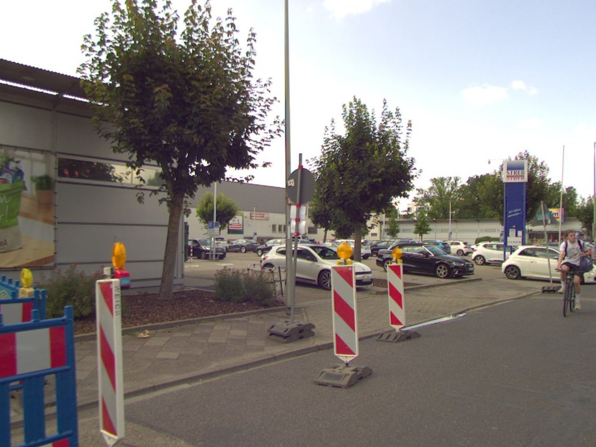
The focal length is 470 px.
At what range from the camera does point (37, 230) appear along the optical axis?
10837 millimetres

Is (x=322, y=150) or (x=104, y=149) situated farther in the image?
(x=322, y=150)

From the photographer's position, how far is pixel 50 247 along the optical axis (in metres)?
11.1

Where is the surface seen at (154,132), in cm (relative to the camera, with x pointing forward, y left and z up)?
(947, 296, 181)

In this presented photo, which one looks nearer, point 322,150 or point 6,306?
point 6,306

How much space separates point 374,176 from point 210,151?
8.77 meters

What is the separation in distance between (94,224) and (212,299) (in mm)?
3961

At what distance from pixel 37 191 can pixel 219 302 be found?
5186mm

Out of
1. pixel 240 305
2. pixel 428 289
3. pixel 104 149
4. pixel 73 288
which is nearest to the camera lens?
pixel 73 288

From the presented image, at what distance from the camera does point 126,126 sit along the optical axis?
29.6 ft

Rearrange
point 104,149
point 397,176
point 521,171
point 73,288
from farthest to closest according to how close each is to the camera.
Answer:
point 521,171 > point 397,176 > point 104,149 > point 73,288

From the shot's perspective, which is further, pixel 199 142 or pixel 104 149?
pixel 104 149

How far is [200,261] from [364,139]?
14.3m

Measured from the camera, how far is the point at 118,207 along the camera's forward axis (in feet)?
41.2

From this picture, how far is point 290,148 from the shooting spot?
10.1m

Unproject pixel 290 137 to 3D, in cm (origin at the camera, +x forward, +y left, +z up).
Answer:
(1012, 17, 177)

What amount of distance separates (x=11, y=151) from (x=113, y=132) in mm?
2894

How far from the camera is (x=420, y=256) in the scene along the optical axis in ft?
69.9

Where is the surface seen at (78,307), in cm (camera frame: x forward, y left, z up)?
(775, 379, -139)

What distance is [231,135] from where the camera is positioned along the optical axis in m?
11.4

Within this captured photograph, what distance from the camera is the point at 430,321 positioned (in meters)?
10.3

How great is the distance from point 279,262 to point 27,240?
26.7 feet

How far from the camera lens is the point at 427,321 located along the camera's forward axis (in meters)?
10.3
